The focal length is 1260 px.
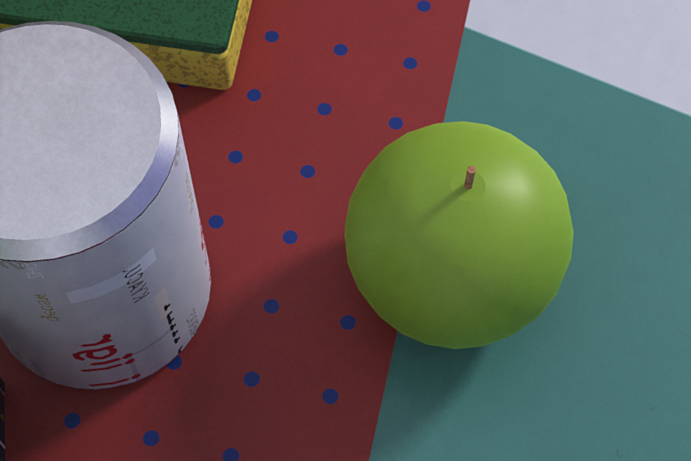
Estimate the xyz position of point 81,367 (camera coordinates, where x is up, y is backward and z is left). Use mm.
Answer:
(-43, -394, 82)

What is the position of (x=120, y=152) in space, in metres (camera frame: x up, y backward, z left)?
(0.021, -0.331, 0.059)

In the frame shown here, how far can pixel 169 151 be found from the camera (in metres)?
0.34

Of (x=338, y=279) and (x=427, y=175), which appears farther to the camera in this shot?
(x=338, y=279)

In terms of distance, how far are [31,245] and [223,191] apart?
13.6 cm

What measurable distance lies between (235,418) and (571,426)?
0.362 ft

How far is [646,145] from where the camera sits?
0.46 metres

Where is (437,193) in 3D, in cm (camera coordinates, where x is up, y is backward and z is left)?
(1.1, -37.6, -2.7)

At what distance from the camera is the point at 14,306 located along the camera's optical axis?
0.35 m

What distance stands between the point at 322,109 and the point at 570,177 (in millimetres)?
94

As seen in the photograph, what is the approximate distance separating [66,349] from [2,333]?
2.5 centimetres

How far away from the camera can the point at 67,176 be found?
1.077ft

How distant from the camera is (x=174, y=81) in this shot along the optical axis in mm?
467

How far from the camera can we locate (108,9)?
1.469 feet

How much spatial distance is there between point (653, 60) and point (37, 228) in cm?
136.6

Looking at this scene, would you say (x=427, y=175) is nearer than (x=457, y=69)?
Yes

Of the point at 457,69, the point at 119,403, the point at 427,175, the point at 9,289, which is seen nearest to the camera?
the point at 9,289

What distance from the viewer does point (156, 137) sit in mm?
333

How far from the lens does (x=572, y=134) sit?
1.519 feet

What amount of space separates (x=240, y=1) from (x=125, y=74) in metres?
0.13

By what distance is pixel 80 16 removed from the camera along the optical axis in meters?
0.45

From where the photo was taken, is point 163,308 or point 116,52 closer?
point 116,52

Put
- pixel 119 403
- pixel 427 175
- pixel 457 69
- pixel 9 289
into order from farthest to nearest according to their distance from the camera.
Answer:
1. pixel 457 69
2. pixel 119 403
3. pixel 427 175
4. pixel 9 289
